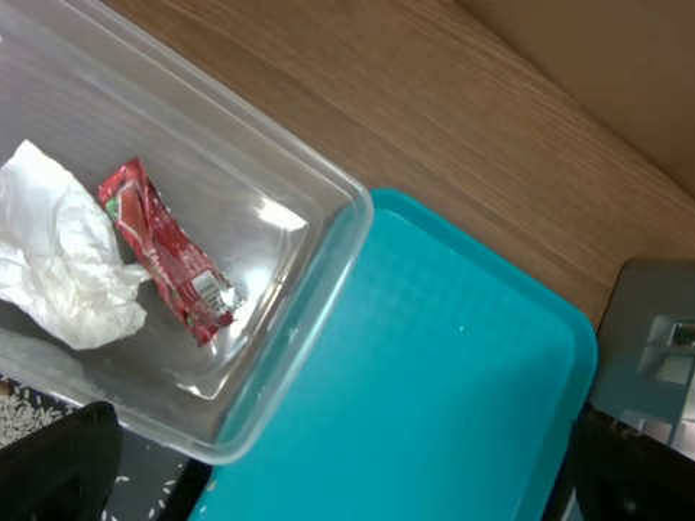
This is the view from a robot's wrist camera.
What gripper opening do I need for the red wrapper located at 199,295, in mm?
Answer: ~34 mm.
